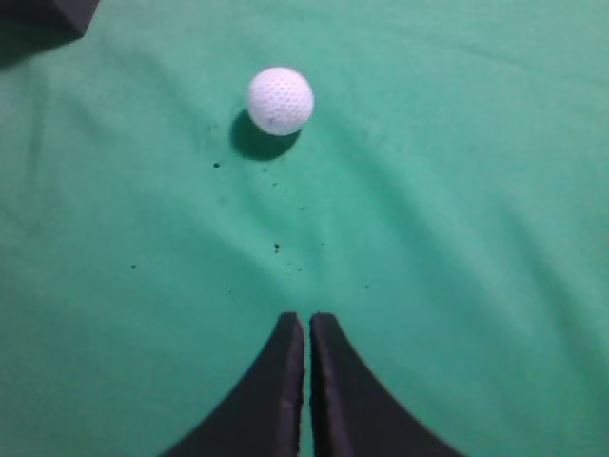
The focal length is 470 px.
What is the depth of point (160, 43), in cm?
31.6
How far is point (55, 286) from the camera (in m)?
0.276
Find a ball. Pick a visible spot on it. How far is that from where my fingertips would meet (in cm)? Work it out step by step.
Where the fingertips would meet: at (302, 309), depth ≈ 12.1 cm
Ball: at (280, 94), depth ≈ 26.7 cm
Ahead = object depth - fingertip depth = 26.7 - 12.1 = 14.6 cm
Right of the fingertips ≈ -1.4 cm
Down from the fingertips ≈ -9.2 cm
Distance = √(ahead² + right² + down²) = √(14.6² + (-1.4)² + (-9.2)²) = 17.3 cm
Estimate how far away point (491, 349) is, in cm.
25.9
